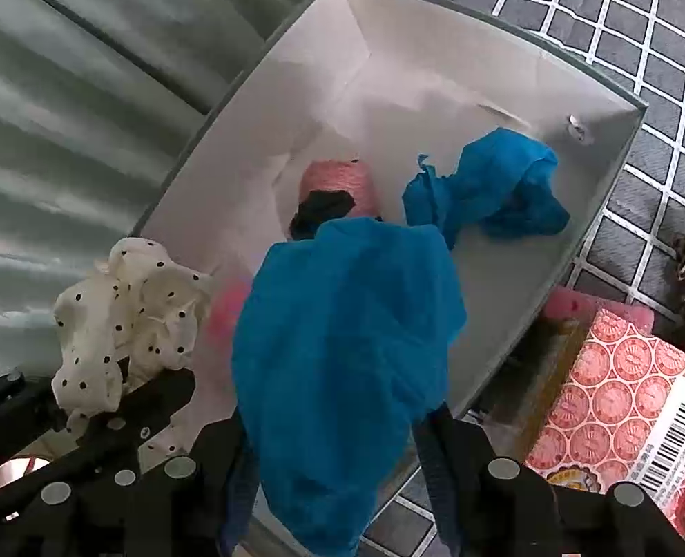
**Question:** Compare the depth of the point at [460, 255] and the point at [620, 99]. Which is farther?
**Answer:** the point at [460, 255]

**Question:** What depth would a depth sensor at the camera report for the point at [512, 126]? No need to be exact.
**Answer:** 260 mm

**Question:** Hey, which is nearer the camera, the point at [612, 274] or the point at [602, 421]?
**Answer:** the point at [602, 421]

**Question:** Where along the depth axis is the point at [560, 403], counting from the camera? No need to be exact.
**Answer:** 110 mm

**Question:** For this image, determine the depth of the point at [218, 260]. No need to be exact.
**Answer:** 311 mm

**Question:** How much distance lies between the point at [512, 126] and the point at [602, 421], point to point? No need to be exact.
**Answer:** 216 mm

